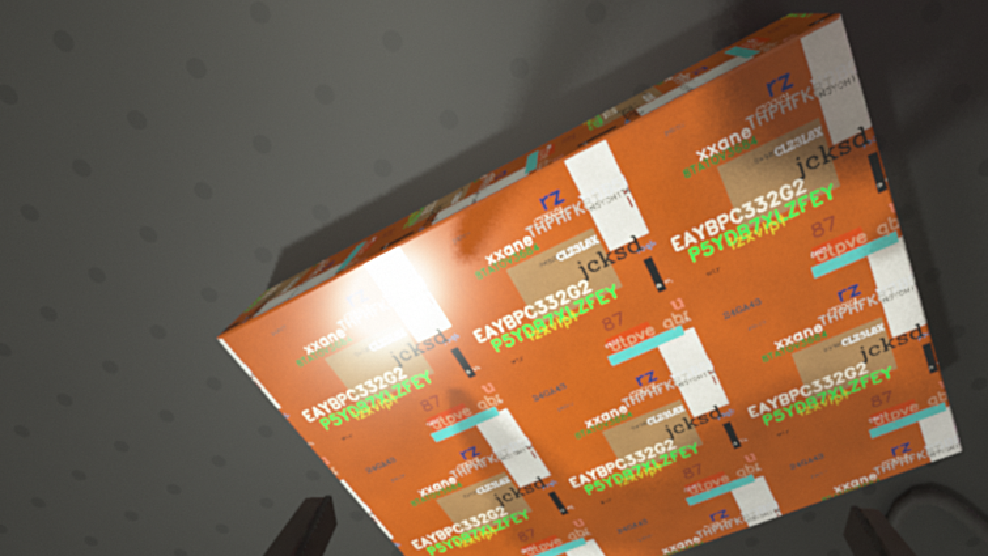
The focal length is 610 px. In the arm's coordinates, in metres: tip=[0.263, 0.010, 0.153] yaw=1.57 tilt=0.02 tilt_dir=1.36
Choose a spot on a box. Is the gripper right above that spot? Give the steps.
Box: at (622, 334)
Going straight down, the gripper lands at: (578, 348)
Gap right in the picture ≈ 0.013 m
Gap up in the picture ≈ 0.005 m
Picture right, in the arm's axes = (cos(yaw), sin(yaw)) = (cos(1.57), sin(1.57)) = (0.001, 1.000)
Picture up, in the arm's axes = (-sin(yaw), cos(yaw)) = (-1.000, 0.001)
Move = gap right · picture right + gap up · picture up = 0.013 · (0.001, 1.000) + 0.005 · (-1.000, 0.001) = (-0.005, 0.013) m
Target = tip + move = (0.263, 0.010) + (-0.005, 0.013) = (0.258, 0.023) m
Length of the move = √((-0.005)² + 0.013²) = 0.014 m
Lined up (within 0.02 m)? 0.014 < 0.02, so yes
